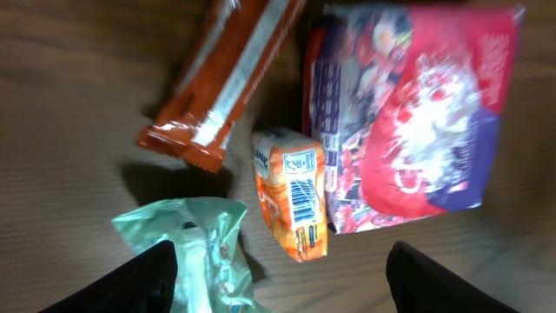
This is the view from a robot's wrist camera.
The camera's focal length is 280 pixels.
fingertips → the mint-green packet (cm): 9.2
